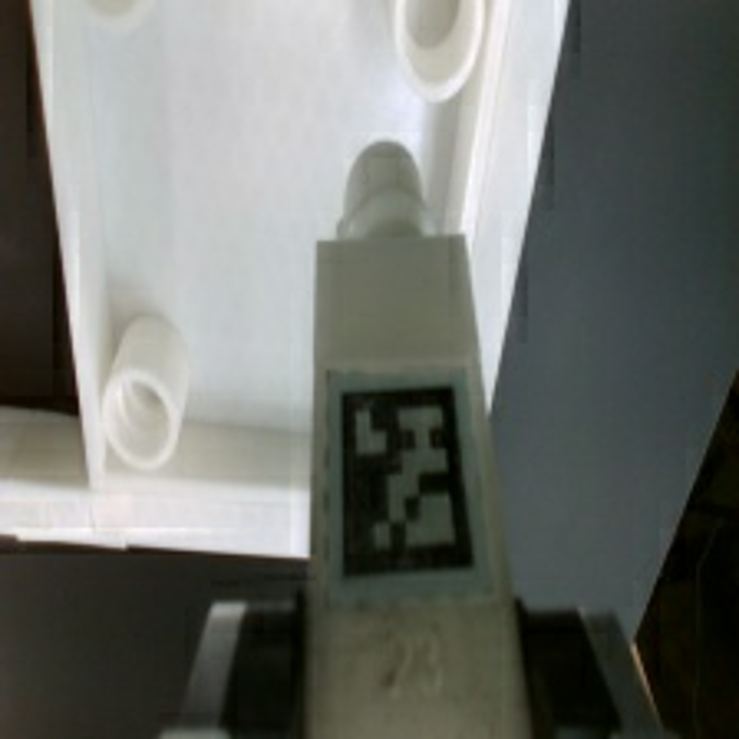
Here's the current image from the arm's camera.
### The surface at <598, 476> or the surface at <377, 80>: which one is farther away from the camera?
the surface at <598, 476>

### Point to a round socket. If something is missing from the image, reply "not visible".
<146, 390>

